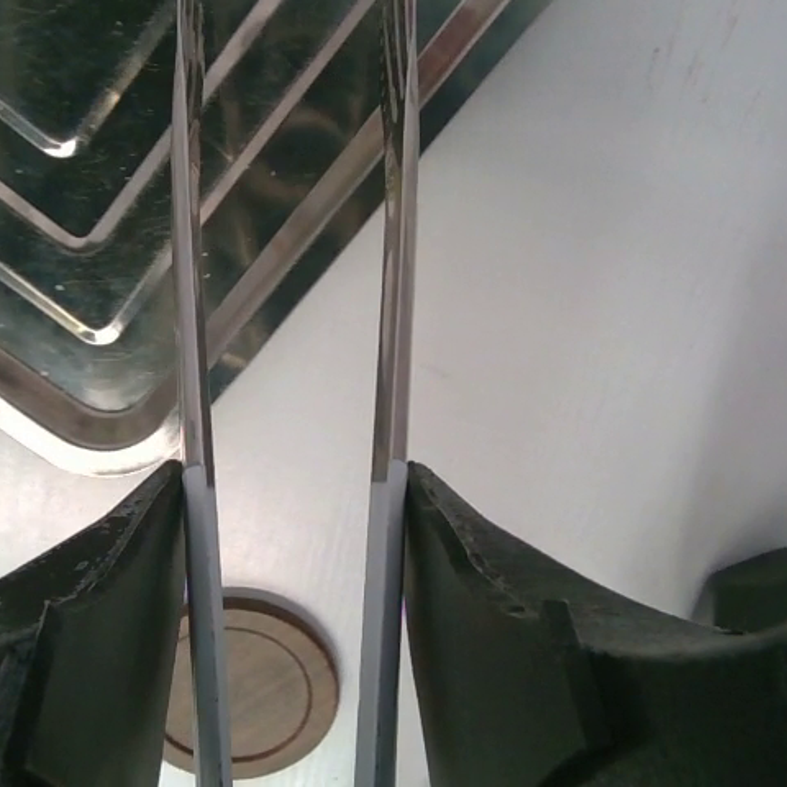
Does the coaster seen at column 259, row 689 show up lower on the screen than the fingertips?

yes

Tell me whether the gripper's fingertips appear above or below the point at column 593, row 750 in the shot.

above

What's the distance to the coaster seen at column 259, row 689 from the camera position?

29.1 cm

